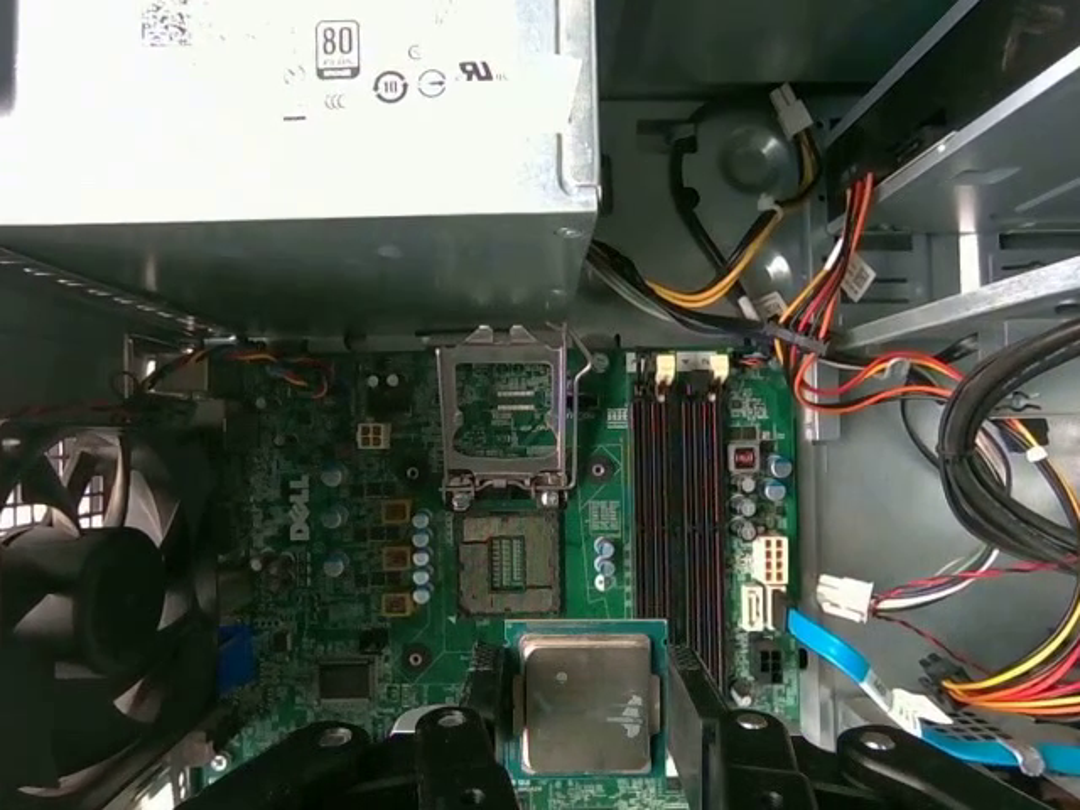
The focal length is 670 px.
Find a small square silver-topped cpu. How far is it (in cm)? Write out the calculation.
Pixel: (591, 687)
Opposite edges: (589, 635), (589, 772)
Span in the image = 772 − 635 = 137 px
Real span ≈ 3.2 cm
Depth = focal length × real span ÷ span in the image = 670 × 3.2 ÷ 137 = 15.6 cm
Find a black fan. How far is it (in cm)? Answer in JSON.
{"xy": [107, 606], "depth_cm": 16.4}
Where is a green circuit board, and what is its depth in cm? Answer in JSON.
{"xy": [368, 625], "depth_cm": 26.8}
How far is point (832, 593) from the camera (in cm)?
27.0
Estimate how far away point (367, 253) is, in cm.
15.7
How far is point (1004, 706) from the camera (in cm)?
22.8
